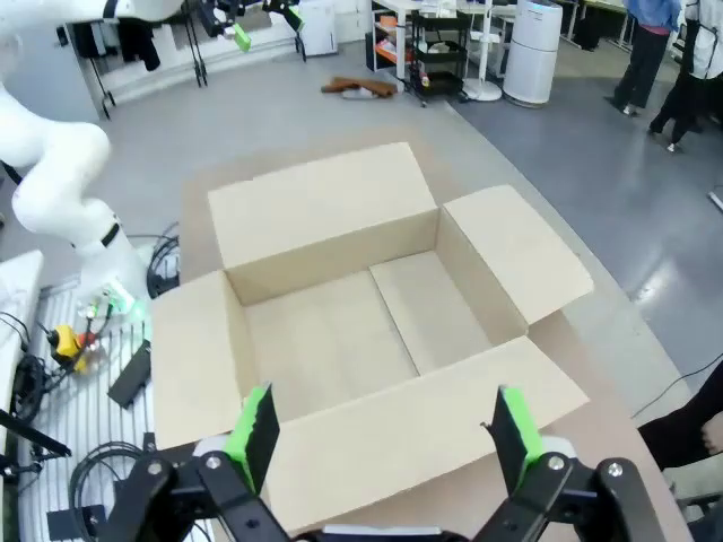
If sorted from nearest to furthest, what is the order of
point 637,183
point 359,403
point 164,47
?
1. point 359,403
2. point 637,183
3. point 164,47

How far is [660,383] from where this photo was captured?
1348 mm

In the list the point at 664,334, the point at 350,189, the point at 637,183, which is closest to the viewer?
the point at 350,189

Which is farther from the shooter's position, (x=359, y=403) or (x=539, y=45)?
(x=539, y=45)

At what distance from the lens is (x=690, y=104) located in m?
2.196

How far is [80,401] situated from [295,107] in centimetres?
267.8

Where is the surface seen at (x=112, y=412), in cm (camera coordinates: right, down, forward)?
(-49.9, 26.4, 67.2)

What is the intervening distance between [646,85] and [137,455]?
4.017 meters

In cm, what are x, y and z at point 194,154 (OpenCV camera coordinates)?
(-115.1, -87.7, 253.5)

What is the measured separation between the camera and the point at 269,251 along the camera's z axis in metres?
0.579

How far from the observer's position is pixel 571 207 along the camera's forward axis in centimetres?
205.8

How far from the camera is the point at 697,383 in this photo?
51.98 inches

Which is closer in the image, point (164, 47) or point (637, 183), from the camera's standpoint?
point (637, 183)

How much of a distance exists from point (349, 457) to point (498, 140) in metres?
2.552

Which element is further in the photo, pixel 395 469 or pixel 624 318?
pixel 624 318

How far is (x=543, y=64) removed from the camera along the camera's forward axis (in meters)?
2.496

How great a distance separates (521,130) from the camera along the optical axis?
2.579 meters

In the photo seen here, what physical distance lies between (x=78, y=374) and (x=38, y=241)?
2181 mm

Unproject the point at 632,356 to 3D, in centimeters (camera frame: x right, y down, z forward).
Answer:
(116.9, 32.5, 145.1)

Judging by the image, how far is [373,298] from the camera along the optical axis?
0.641 metres

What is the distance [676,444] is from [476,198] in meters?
0.859

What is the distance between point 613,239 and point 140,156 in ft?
10.415

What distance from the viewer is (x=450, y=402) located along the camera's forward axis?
41.7 centimetres
